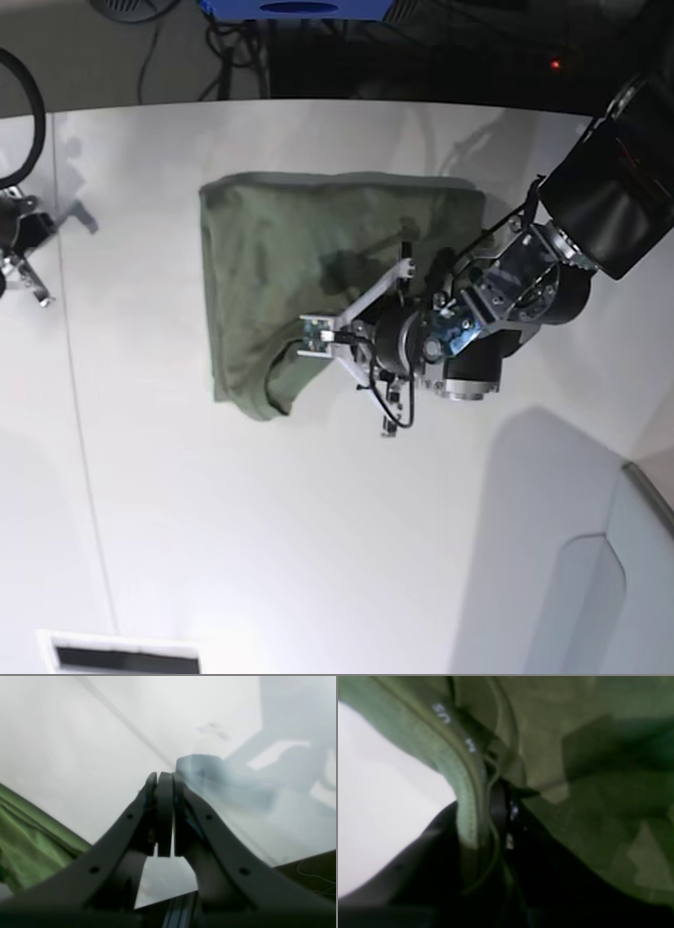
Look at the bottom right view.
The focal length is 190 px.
Roughly how far is point (x=376, y=866) from point (x=381, y=913) in the actual scene?
0.225 m.
point (x=427, y=853) further from lens than point (x=381, y=913)
Return a boolean.
True
Which one's further back, point (x=497, y=821) or point (x=376, y=866)?
Point (x=376, y=866).
